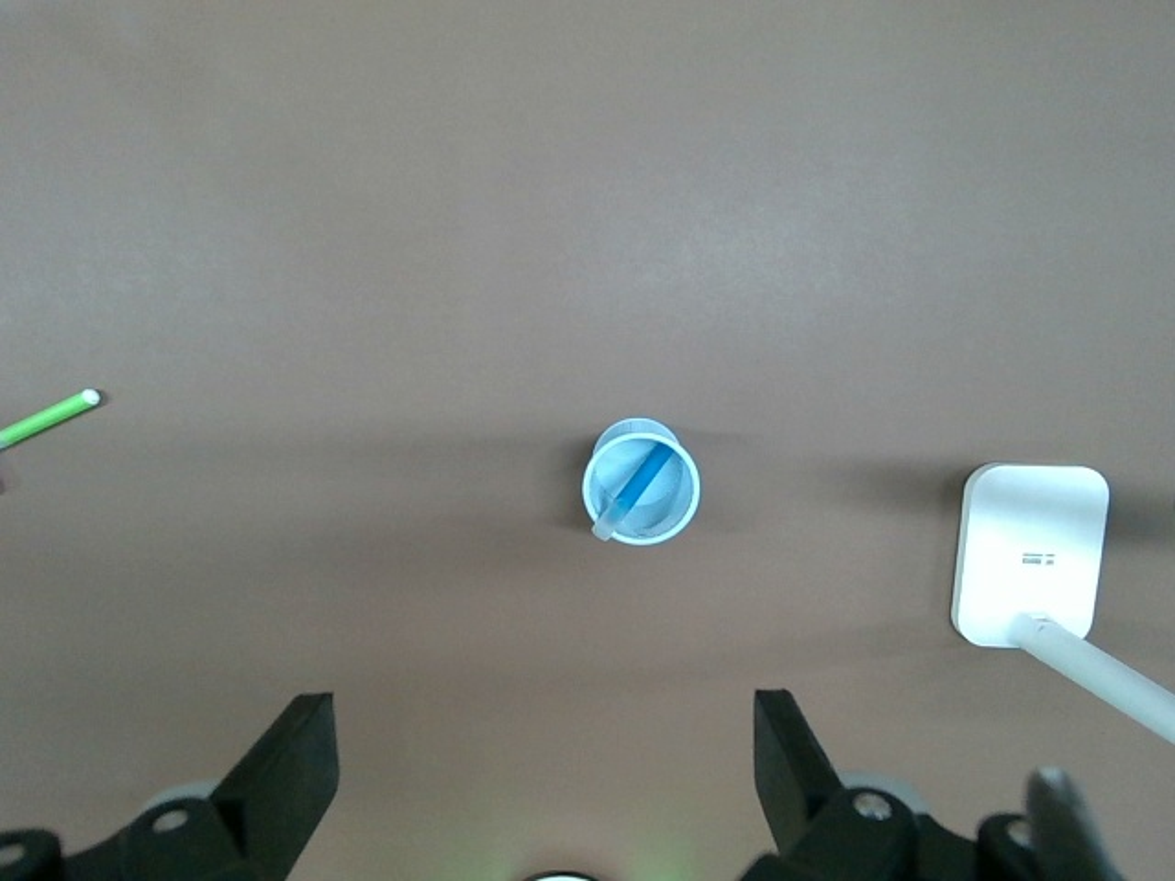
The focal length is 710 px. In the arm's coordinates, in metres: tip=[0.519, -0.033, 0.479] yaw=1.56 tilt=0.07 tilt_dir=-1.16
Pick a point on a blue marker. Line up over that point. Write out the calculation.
Blue marker: pixel (636, 485)
Going straight down, the gripper lands at: (607, 446)
Offset right in the image ≈ 0.022 m
Offset up in the image ≈ -0.038 m
Image right, in the arm's axes = (cos(yaw), sin(yaw)) = (cos(1.56), sin(1.56)) = (0.011, 1.000)
Image up, in the arm's axes = (-sin(yaw), cos(yaw)) = (-1.000, 0.011)
Move = offset right · image right + offset up · image up = 0.022 · (0.011, 1.000) + (-0.038) · (-1.000, 0.011) = (0.038, 0.022) m
Goal = tip + move = (0.519, -0.033) + (0.038, 0.022) = (0.557, -0.011) m
Distance to move = √(0.038² + 0.022²) = 0.044 m
Lined up before moving (within 0.02 m)? 0.044 ≥ 0.02, so no
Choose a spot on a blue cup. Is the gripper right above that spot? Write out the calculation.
Blue cup: pixel (685, 514)
Going straight down, the gripper lands at: (607, 446)
Offset right in the image ≈ 0.061 m
Offset up in the image ≈ -0.053 m
Image right, in the arm's axes = (cos(yaw), sin(yaw)) = (cos(1.56), sin(1.56)) = (0.011, 1.000)
Image up, in the arm's axes = (-sin(yaw), cos(yaw)) = (-1.000, 0.011)
Move = offset right · image right + offset up · image up = 0.061 · (0.011, 1.000) + (-0.053) · (-1.000, 0.011) = (0.054, 0.060) m
Goal = tip + move = (0.519, -0.033) + (0.054, 0.060) = (0.573, 0.027) m
Distance to move = √(0.054² + 0.060²) = 0.081 m
Lined up (within 0.02 m)? 0.081 ≥ 0.02, so no
